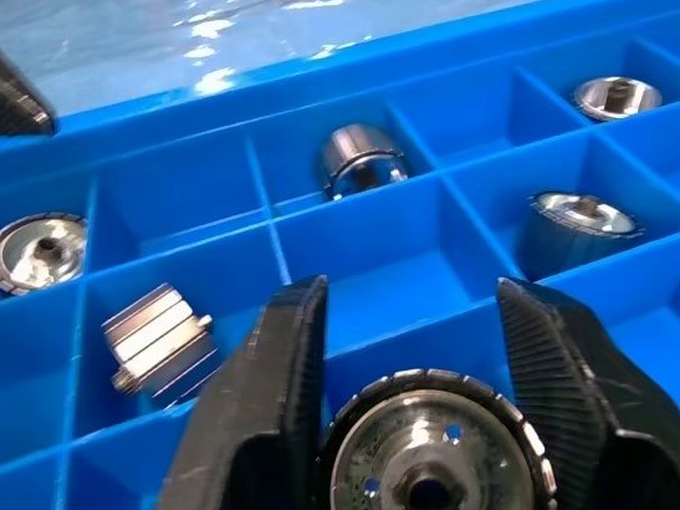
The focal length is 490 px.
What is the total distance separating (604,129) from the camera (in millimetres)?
161

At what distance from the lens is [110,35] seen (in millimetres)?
358

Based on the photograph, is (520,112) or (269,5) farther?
(269,5)

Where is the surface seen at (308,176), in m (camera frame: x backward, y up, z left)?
(-0.186, 0.030, 0.012)

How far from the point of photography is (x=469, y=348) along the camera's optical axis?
0.421 feet

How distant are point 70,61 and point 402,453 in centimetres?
36.6

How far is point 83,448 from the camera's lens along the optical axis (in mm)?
111

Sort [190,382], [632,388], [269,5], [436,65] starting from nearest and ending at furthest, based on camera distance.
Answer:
[632,388], [190,382], [436,65], [269,5]

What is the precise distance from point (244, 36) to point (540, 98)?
0.734 feet

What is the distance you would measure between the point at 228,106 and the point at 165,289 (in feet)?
0.207

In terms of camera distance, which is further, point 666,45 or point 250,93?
point 666,45

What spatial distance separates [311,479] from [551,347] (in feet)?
0.134

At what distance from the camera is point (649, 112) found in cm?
16.3

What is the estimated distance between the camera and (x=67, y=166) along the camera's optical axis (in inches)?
6.27

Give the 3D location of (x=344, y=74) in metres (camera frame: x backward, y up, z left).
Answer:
(-0.168, 0.062, -0.002)

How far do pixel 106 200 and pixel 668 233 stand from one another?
0.595ft

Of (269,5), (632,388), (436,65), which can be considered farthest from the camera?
(269,5)

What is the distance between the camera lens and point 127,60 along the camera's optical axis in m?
0.328

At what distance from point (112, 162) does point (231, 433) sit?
131 millimetres

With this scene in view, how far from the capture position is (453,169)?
0.154m

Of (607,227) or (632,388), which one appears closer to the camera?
(632,388)

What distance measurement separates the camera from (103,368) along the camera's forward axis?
13.7 centimetres

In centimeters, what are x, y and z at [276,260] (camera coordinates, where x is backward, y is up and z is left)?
(-14.8, -0.2, 1.9)
